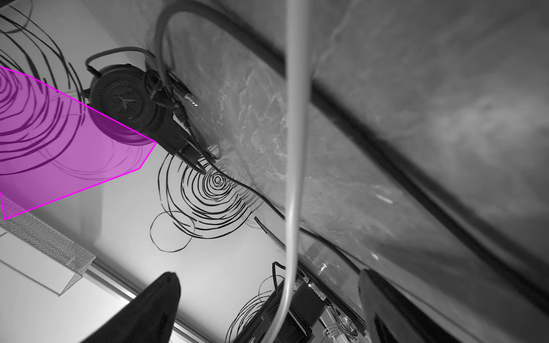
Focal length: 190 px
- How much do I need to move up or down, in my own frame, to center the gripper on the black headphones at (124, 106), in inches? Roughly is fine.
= up 2
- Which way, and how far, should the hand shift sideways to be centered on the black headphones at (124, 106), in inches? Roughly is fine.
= left 7
